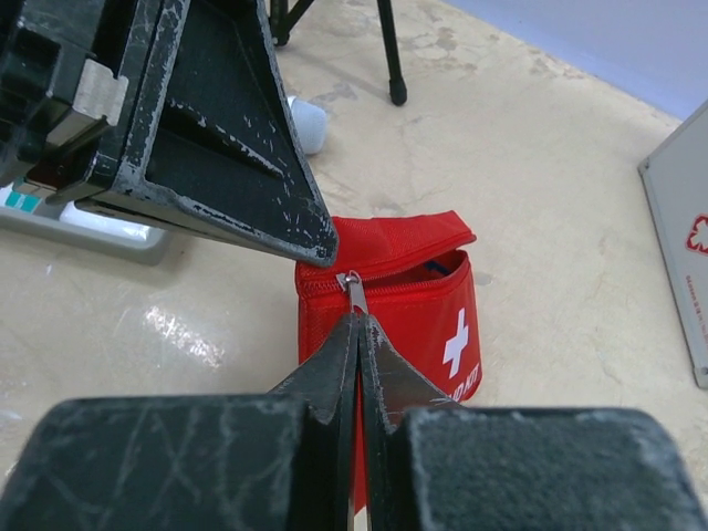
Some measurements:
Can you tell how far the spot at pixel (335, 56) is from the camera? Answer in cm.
48.2
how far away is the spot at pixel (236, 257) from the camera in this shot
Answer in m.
0.343
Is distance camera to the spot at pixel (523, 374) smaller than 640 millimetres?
yes
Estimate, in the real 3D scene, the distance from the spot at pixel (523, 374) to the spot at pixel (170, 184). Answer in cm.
30.2
